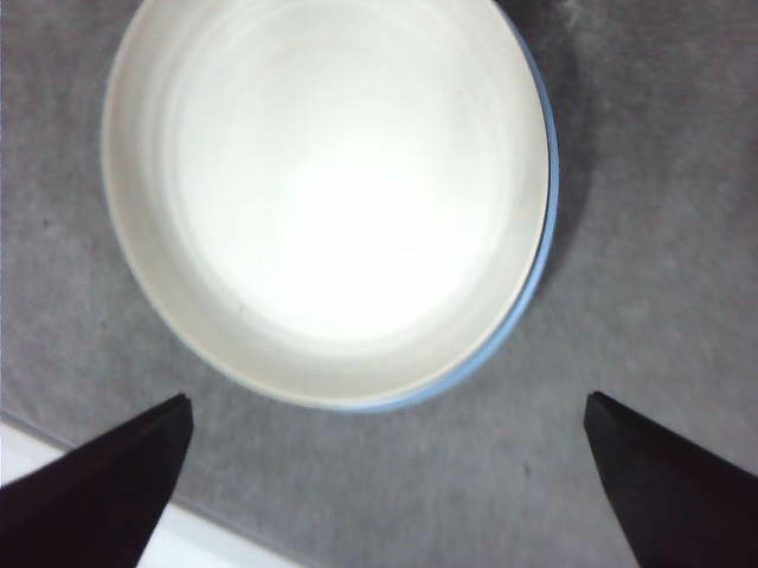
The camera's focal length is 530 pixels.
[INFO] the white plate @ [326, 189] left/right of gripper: left
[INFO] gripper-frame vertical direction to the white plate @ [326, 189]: up
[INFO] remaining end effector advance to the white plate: 15 centimeters
